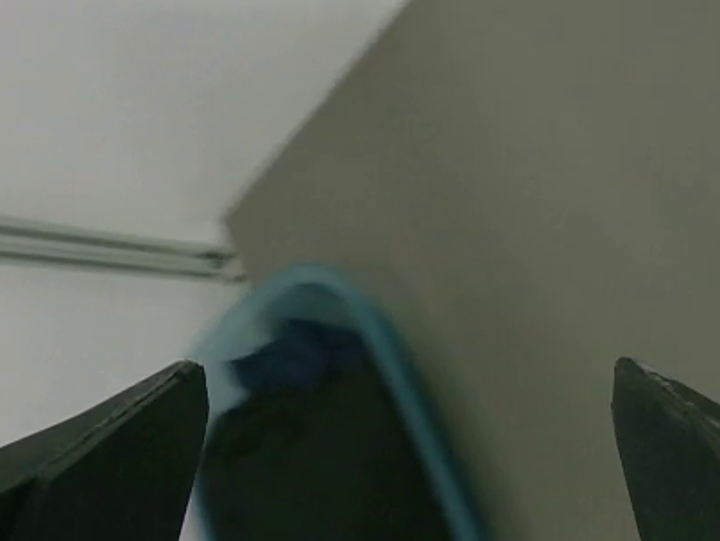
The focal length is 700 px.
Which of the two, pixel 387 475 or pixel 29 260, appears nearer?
pixel 387 475

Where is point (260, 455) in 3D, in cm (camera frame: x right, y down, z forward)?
(-7.2, 13.5, 50.9)

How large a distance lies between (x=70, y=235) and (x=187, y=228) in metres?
0.115

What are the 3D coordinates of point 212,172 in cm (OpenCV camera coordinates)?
(-14.0, -9.3, 67.9)

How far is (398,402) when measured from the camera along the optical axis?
475mm

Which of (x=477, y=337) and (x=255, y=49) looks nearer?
(x=477, y=337)

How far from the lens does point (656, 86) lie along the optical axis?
0.436 m

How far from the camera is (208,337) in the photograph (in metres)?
0.601

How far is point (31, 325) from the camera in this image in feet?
1.988

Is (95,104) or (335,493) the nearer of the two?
(335,493)

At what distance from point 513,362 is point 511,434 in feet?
0.165

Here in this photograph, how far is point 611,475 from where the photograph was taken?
0.432 m

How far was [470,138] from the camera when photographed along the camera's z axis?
532mm

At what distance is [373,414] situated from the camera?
47.5cm

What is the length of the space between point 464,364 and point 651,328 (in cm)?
14.2

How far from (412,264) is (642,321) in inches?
7.54

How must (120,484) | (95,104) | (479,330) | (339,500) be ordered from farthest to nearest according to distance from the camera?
(95,104) → (479,330) → (339,500) → (120,484)

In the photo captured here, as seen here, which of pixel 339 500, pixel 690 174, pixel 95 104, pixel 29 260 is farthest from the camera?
pixel 29 260

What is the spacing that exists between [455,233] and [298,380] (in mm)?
173

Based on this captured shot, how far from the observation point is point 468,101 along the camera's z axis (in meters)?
0.537

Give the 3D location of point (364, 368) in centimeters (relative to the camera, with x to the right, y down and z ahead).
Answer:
(0.4, 6.9, 49.7)

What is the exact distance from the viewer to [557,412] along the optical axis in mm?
462

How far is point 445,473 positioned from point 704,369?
17.0 centimetres
